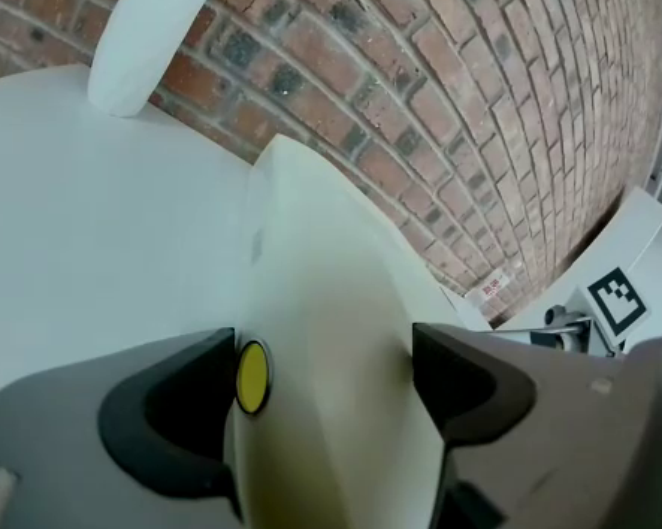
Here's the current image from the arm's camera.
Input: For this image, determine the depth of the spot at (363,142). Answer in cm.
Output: Roughly 29.2 centimetres.
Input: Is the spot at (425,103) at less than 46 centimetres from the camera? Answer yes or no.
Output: Yes.
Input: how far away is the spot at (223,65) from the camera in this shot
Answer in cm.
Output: Roughly 17.9 centimetres.
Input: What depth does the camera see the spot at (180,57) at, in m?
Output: Roughly 0.158 metres.
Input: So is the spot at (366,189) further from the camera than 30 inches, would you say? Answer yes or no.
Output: No.
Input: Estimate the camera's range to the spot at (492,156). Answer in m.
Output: Roughly 0.356 metres.
